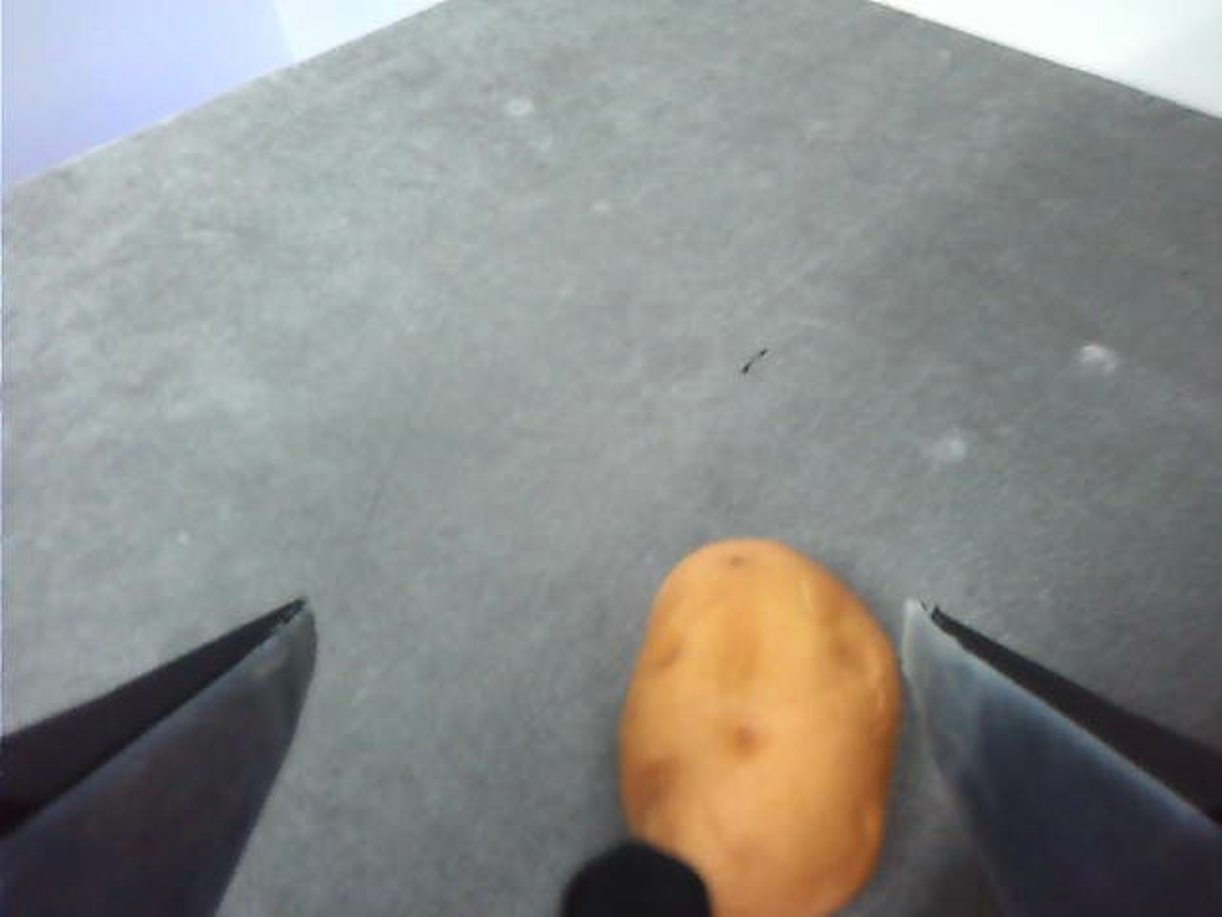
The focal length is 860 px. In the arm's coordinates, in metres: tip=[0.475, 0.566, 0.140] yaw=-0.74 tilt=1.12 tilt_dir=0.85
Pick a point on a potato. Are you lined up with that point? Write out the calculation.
Potato: pixel (762, 726)
Where the gripper would land if it went straight down: (629, 811)
Gap right in the image ≈ 0.027 m
Gap up in the image ≈ 0.010 m
Image right, in the arm's axes = (cos(yaw), sin(yaw)) = (cos(-0.74), sin(-0.74)) = (0.738, -0.674)
Image up, in the arm's axes = (-sin(yaw), cos(yaw)) = (0.674, 0.738)
Move = gap right × image right + gap up × image up = 0.027 × (0.738, -0.674) + 0.010 × (0.674, 0.738) = (0.027, -0.011) m
New position = tip + move = (0.475, 0.566) + (0.027, -0.011) = (0.502, 0.555) m
Length of the move = √(0.027² + (-0.011)²) = 0.029 m
Lined up (within 0.02 m)? 0.029 ≥ 0.02, so no
